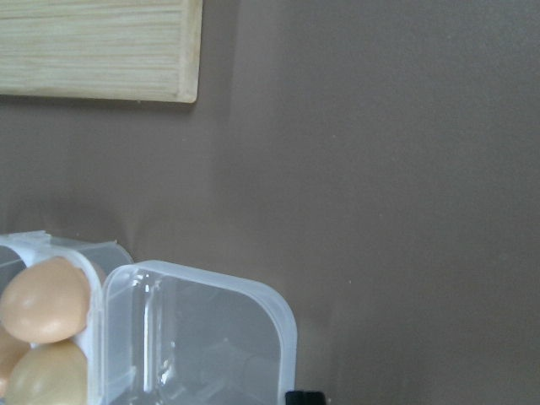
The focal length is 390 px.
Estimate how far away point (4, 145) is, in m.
0.264
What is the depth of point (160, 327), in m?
0.227
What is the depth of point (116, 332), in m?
0.212
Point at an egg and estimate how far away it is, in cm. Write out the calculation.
Position in the image: (45, 301)
Edge pixels: (45, 261), (45, 342)
Size in the image = 342 − 261 = 81 px
Physical size ≈ 4.1 cm
Distance from the camera = focal length × physical size / size in the image = 390 × 4.1 / 81 = 19.7 cm
